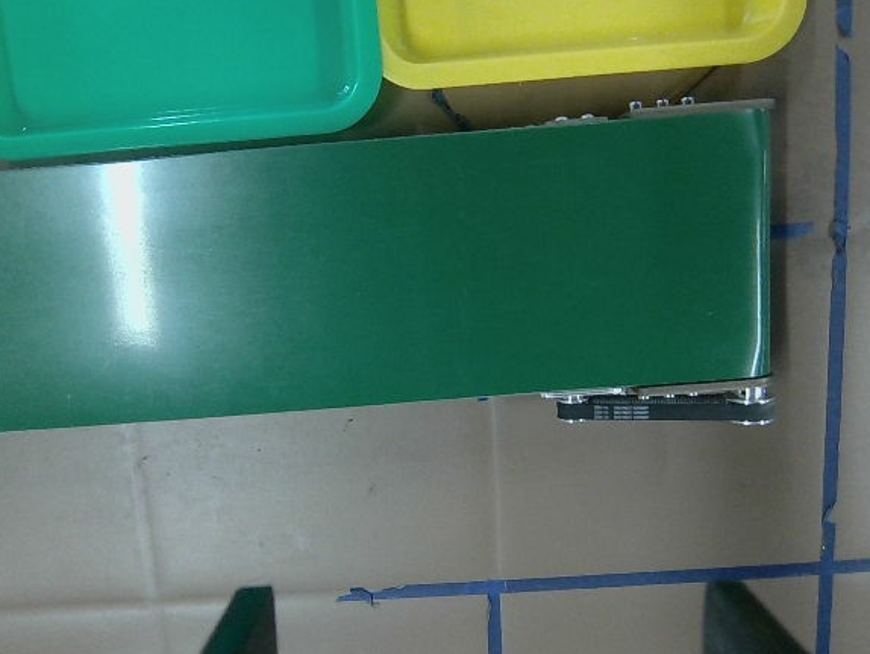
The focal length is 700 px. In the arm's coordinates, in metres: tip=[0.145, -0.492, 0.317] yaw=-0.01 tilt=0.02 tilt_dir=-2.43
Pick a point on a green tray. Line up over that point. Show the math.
Green tray: pixel (64, 67)
Spot straight below the gripper: (463, 398)
Offset right in the picture ≈ -0.248 m
Offset up in the picture ≈ 0.208 m
Picture right, in the arm's axes = (cos(yaw), sin(yaw)) = (cos(-0.01), sin(-0.01)) = (1.000, -0.010)
Picture up, in the arm's axes = (-sin(yaw), cos(yaw)) = (0.010, 1.000)
Move = offset right * picture right + offset up * picture up = -0.248 * (1.000, -0.010) + 0.208 * (0.010, 1.000) = (-0.246, 0.210) m
Target = tip + move = (0.145, -0.492) + (-0.246, 0.210) = (-0.101, -0.282) m
Length of the move = sqrt((-0.246)^2 + 0.210^2) = 0.323 m
Already lined up (within 0.02 m)? 0.323 >= 0.02, so no
